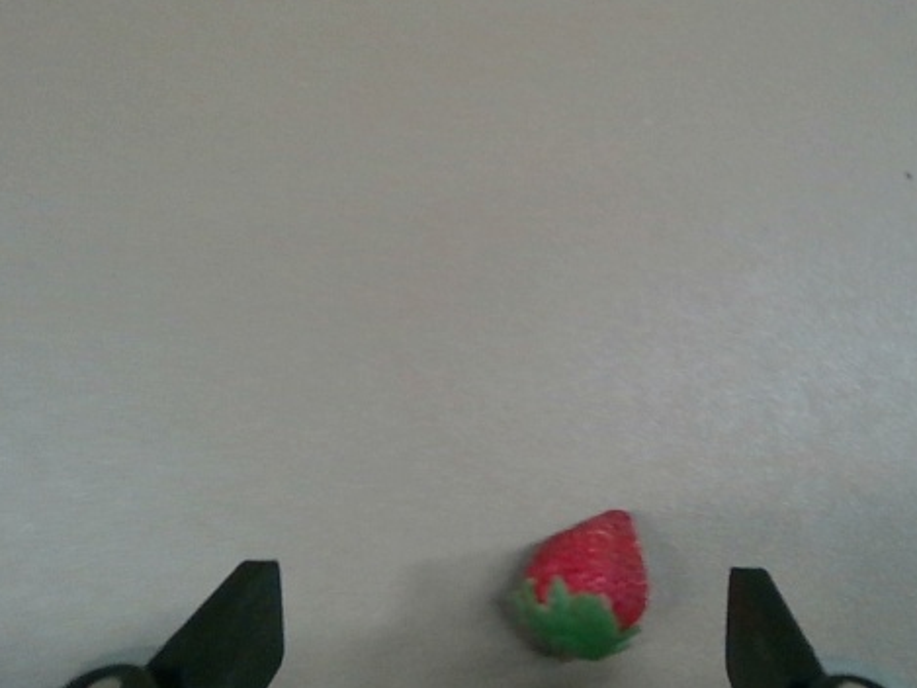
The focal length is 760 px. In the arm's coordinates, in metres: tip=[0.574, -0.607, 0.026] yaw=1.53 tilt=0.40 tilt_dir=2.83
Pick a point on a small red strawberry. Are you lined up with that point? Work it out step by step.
Small red strawberry: pixel (579, 601)
Going straight down, the gripper lands at: (501, 604)
Error right in the image ≈ 0.016 m
Error up in the image ≈ 0.002 m
Image right, in the arm's axes = (cos(yaw), sin(yaw)) = (cos(1.53), sin(1.53)) = (0.041, 0.999)
Image up, in the arm's axes = (-sin(yaw), cos(yaw)) = (-0.999, 0.041)
Move = error right × image right + error up × image up = 0.016 × (0.041, 0.999) + 0.002 × (-0.999, 0.041) = (-0.001, 0.016) m
Goal = tip + move = (0.574, -0.607) + (-0.001, 0.016) = (0.573, -0.591) m
Length of the move = √((-0.001)² + 0.016²) = 0.016 m
Lined up (within 0.02 m)? 0.016 < 0.02, so yes
